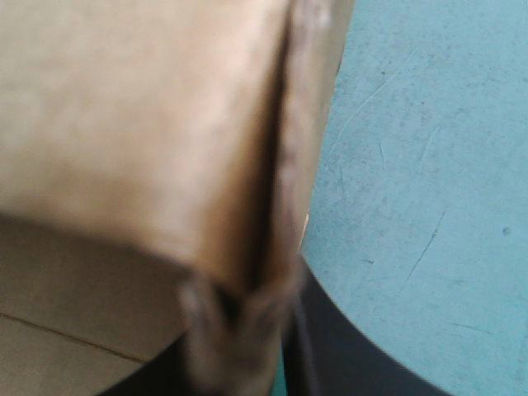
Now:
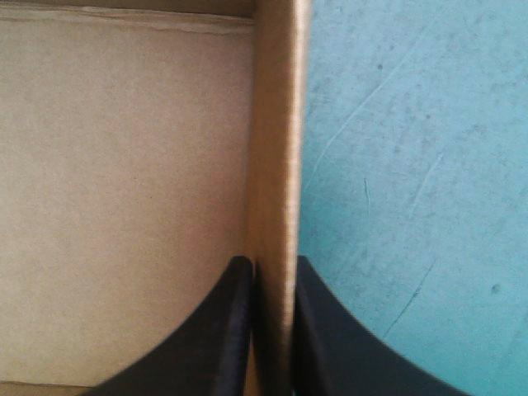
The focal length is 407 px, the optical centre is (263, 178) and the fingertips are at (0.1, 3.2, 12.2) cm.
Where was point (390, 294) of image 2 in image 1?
[411, 235]
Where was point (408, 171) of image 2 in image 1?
[413, 138]
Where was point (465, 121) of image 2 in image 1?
[452, 106]
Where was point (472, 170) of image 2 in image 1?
[464, 138]
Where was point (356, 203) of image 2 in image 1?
[374, 161]
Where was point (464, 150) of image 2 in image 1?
[455, 125]
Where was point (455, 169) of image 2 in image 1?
[450, 137]
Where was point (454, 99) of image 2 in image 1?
[441, 92]
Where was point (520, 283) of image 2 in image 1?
[527, 226]
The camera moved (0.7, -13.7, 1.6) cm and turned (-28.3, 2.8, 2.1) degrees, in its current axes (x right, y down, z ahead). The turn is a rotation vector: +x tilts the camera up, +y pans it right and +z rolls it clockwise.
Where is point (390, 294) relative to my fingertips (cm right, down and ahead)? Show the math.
Match in image 1: (411, 235)
Lens distortion: small
Without the rotation = (411, 235) rotated by (28.3, -2.8, -2.1) degrees = (395, 22)
Shift in y = 22 - 294 = -272 px
Pixels from centre = 22 - 178 = -156 px
Depth = (focal length * move down - pixels from centre * move ahead) / shift = (407 * (-13.7) - (-156) * 1.6) / (-272) = (-5575.9 - (-249.6)) / (-272) = -5326.3 / (-272) = 19.6 cm
Right of the camera = (x - centre x) * depth / focal length = (390 - 263) * 19.6 / 407 = 6.1 cm
Down from the camera = (y - centre y) * depth / focal length = (294 - 178) * 19.6 / 407 = 5.6 cm
Offset = (right, down, depth) - fingertips = (6.1, 5.6, 19.6) - (0.1, 3.2, 12.2) = (6.0, 2.4, 7.4) cm
If I closed now, would that point be between the fingertips? no
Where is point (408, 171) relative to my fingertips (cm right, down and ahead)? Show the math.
Match in image 1: (413, 138)
Lens distortion: small
Without the rotation = (413, 138) rotated by (28.3, -2.8, -2.1) degrees = (412, -99)
Shift in y = -99 - 171 = -270 px
Pixels from centre = -99 - 178 = -277 px
Depth = (focal length * move down - pixels from centre * move ahead) / shift = (407 * (-13.7) - (-277) * 1.6) / (-270) = (-5575.9 - (-443.2)) / (-270) = -5132.7 / (-270) = 19.0 cm
Right of the camera = (x - centre x) * depth / focal length = (408 - 263) * 19.0 / 407 = 6.8 cm
Down from the camera = (y - centre y) * depth / focal length = (171 - 178) * 19.0 / 407 = -0.3 cm
Offset = (right, down, depth) - fingertips = (6.8, -0.3, 19.0) - (0.1, 3.2, 12.2) = (6.7, -3.5, 6.8) cm
If I closed now, would that point be between the fingertips? no
